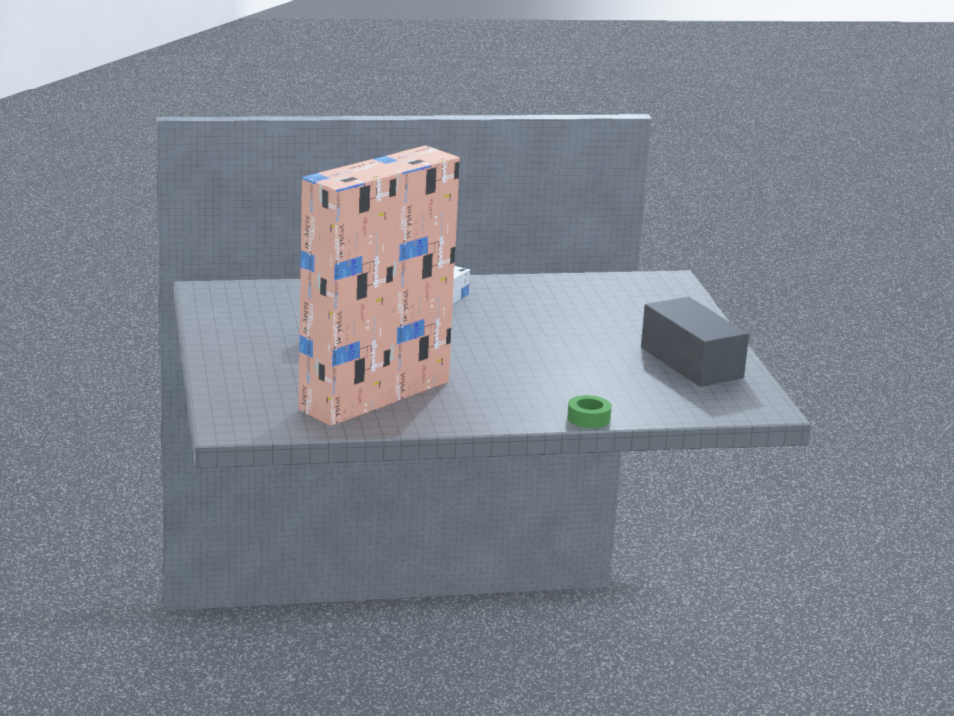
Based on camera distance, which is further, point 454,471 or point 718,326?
point 454,471

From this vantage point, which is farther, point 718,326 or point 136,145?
point 136,145

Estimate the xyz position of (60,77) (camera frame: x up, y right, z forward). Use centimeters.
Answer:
(87.0, -129.2, 604.1)

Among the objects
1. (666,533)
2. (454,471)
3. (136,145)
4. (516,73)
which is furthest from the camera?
(516,73)

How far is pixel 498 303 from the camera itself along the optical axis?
2.649 meters

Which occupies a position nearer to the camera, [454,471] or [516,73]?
[454,471]

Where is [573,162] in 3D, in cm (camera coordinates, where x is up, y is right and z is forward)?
(30.2, 15.0, 301.8)

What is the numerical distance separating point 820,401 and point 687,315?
1.688 m

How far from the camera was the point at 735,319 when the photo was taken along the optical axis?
4.494m

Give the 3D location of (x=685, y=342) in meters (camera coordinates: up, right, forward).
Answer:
(0.019, 0.261, 2.440)

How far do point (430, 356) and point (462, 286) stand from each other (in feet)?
1.000

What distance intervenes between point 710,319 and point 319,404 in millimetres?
527

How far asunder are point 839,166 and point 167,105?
1.993 metres

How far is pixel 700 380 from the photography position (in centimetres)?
242.4

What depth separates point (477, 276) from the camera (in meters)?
2.738

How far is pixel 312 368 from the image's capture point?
226.8 cm

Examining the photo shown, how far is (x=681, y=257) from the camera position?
4859 millimetres

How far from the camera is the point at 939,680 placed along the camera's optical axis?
3.120 metres

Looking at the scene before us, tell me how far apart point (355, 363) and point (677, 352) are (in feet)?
1.437

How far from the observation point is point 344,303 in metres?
2.224

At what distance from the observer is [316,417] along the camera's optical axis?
228.6 centimetres

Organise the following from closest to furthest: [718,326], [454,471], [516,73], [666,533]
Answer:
[718,326]
[454,471]
[666,533]
[516,73]

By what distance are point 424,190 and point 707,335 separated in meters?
0.416
